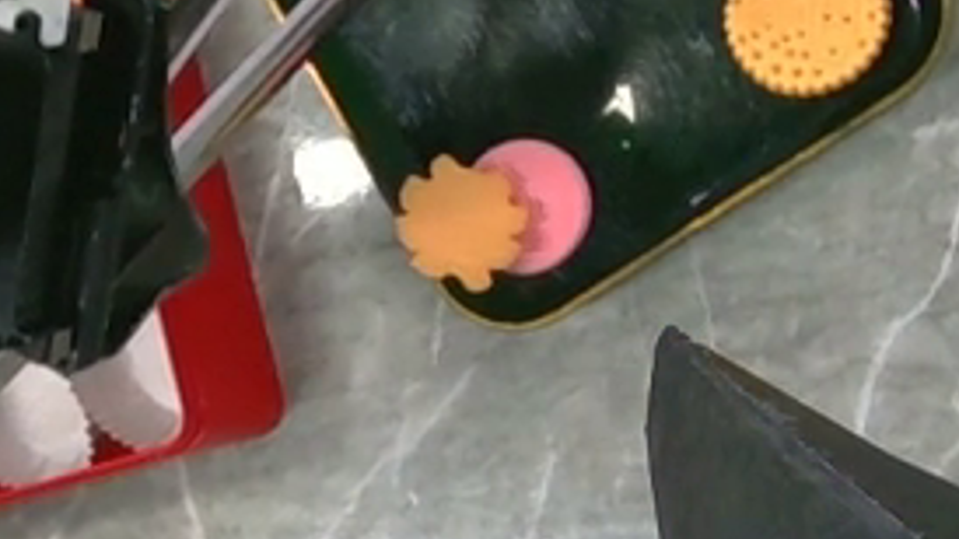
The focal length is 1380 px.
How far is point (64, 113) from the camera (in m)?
0.317
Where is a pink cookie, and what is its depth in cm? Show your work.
Position in the image: (551, 183)
Endpoints: (524, 141), (556, 263)
Apparent span = √((556 − 524)² + (263 − 141)²) = 126 px
Physical span ≈ 4.2 cm
Depth = focal length × physical span ÷ apparent span = 1380 × 4.2 ÷ 126 = 46.0 cm
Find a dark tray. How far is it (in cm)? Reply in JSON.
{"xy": [558, 19], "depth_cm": 46.4}
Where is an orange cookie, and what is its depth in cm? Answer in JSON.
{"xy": [806, 8], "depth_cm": 41.7}
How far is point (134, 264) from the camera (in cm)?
37.6
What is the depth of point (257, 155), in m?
0.521
